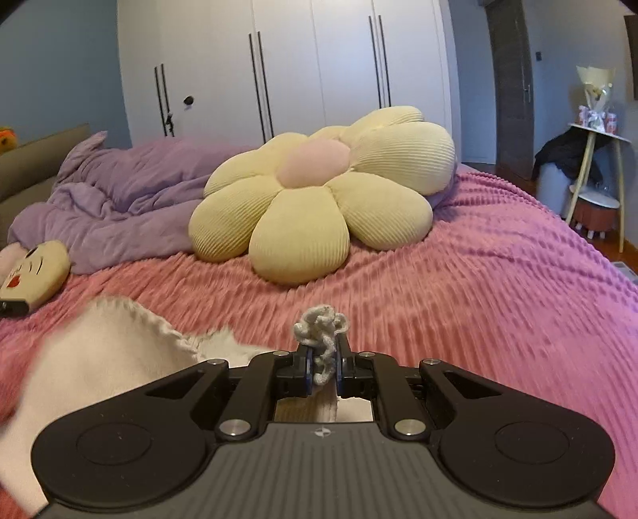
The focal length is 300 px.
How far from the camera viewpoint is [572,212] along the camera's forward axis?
1.295 metres

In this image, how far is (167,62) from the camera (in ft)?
5.234

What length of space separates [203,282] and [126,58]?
98.84 inches

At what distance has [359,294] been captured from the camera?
363 mm

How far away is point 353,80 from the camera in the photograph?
1618 millimetres

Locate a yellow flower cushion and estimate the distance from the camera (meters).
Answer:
(319,200), 0.478 meters

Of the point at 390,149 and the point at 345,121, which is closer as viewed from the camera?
the point at 390,149

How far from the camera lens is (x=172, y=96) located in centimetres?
174.0

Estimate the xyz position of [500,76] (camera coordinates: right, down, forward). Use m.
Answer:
(2.024, -2.198, 2.417)

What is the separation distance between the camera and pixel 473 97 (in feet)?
8.889

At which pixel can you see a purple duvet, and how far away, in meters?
(128,200), 0.797 meters

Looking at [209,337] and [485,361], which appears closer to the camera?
[485,361]

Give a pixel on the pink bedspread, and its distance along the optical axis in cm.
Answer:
(479,304), 29.7 cm

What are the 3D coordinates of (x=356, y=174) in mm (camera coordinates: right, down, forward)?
(60, -170, 518)

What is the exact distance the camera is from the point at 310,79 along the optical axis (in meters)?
1.641

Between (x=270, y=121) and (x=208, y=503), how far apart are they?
6.822ft

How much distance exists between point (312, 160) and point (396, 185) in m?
0.176

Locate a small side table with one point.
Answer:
(597,197)

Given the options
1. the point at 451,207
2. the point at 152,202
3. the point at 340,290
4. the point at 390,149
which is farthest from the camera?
the point at 152,202

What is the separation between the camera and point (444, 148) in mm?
466

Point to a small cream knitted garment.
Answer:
[104, 343]

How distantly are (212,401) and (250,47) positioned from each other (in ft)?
7.081
